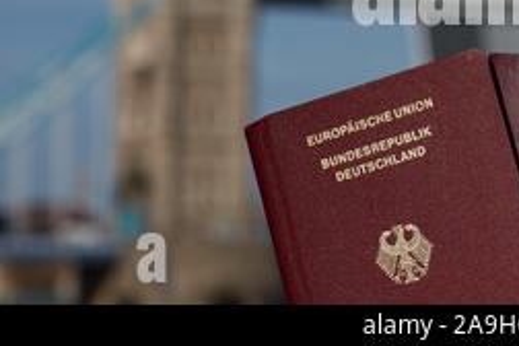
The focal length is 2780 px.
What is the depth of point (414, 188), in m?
1.00
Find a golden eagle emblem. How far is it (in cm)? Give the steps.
Pixel: (404, 254)
Endpoints: (398, 225), (408, 283)
Span in the image = √((408 − 398)² + (283 − 225)²) = 59 px
Actual span ≈ 2.1 cm
Depth = focal length × actual span ÷ span in the image = 2780 × 2.1 ÷ 59 = 98.9 cm
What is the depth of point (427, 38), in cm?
126.0
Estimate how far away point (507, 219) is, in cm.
100.0
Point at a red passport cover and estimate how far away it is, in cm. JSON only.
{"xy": [402, 192], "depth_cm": 100.1}
